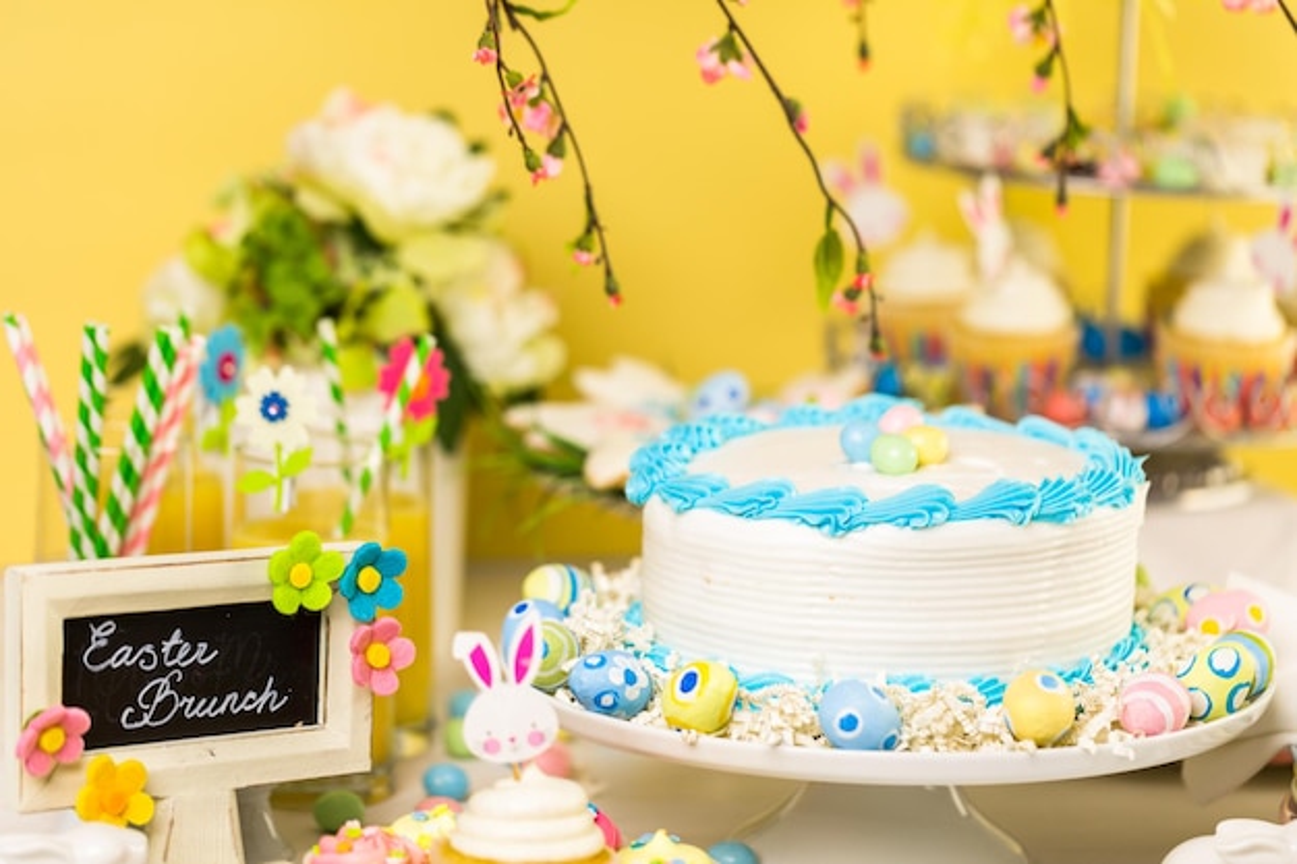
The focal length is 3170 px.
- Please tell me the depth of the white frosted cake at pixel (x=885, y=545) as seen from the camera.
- Somewhere near 126.2 centimetres.
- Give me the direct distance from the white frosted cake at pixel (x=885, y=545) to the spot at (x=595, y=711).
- The distance is about 13.4 centimetres.
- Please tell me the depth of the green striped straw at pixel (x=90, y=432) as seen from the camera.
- Depth: 134.3 centimetres.
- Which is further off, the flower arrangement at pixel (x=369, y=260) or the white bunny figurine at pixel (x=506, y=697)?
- Farther: the flower arrangement
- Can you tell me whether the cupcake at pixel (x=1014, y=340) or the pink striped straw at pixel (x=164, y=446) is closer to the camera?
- the pink striped straw
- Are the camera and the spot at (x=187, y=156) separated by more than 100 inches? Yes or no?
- No
